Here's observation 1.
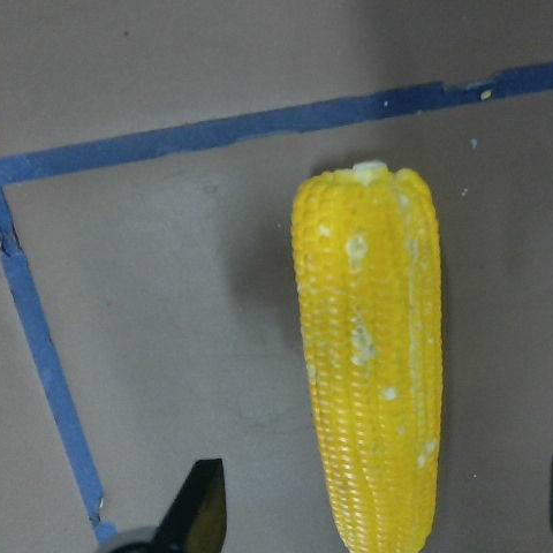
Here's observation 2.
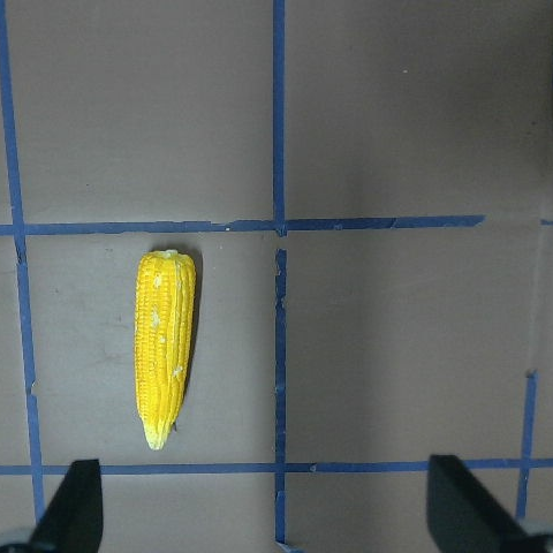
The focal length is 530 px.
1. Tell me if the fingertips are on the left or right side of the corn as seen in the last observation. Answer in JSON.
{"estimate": "right"}
